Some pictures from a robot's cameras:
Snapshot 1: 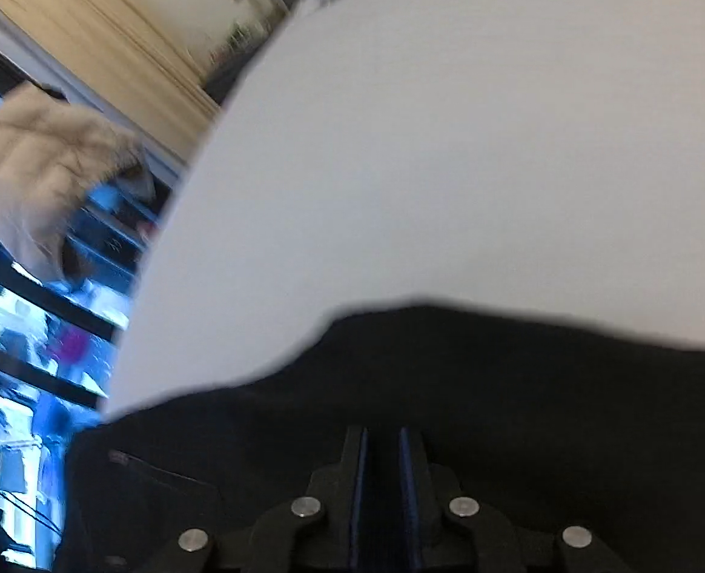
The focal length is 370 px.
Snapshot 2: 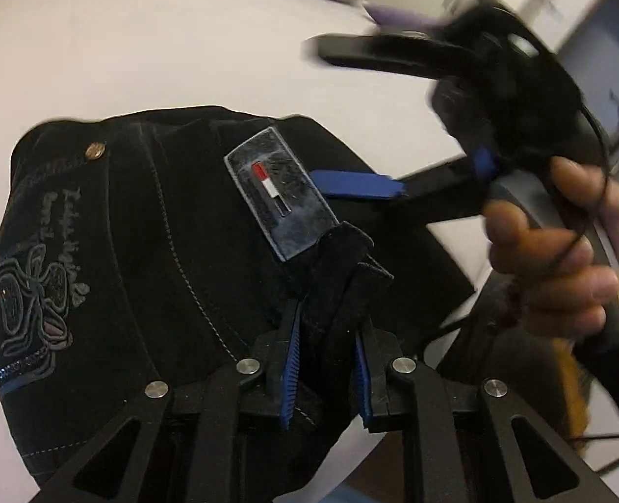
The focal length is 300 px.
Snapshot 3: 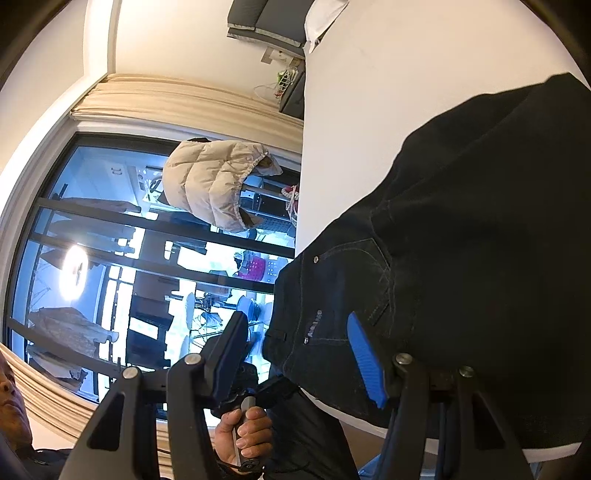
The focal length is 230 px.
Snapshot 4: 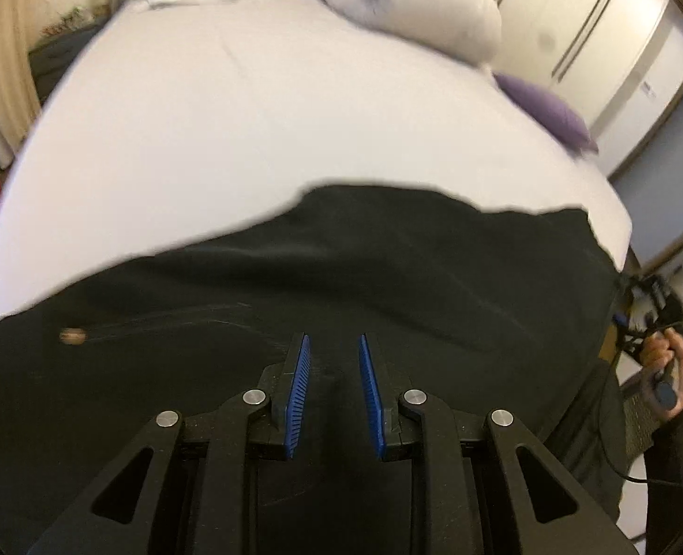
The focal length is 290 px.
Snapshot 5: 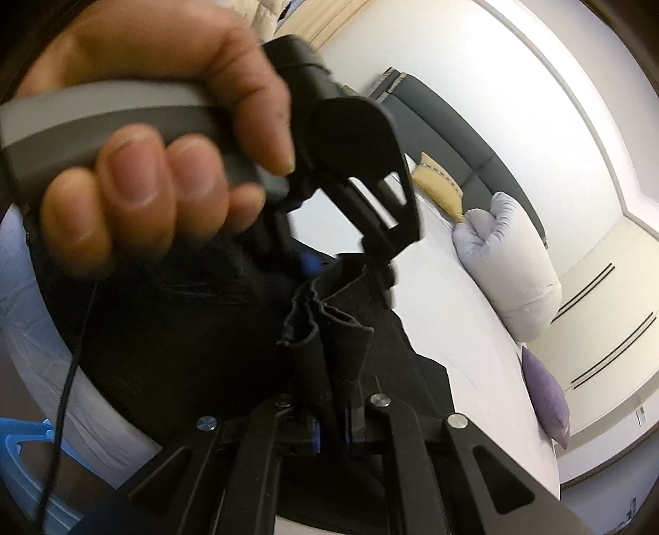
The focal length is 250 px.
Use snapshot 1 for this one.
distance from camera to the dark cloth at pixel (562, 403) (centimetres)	11.7
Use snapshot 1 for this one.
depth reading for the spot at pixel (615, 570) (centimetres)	4.5
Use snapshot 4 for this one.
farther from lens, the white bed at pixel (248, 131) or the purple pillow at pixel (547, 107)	purple pillow
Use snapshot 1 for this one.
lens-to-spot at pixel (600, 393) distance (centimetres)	11.3
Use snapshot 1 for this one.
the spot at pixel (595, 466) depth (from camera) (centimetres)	9.8
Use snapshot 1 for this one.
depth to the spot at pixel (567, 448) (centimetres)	10.6
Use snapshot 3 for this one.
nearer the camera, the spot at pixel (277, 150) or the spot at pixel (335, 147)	spot at pixel (335, 147)
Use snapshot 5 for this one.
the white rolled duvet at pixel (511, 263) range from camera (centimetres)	84.1
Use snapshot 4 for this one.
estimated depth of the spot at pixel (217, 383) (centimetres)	13.2
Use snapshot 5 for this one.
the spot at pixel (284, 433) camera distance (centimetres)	6.8
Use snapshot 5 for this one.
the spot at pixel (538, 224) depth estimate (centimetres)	159.7
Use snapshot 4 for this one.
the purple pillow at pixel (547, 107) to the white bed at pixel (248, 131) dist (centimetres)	88.5
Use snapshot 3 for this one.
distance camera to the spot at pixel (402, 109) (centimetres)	23.4
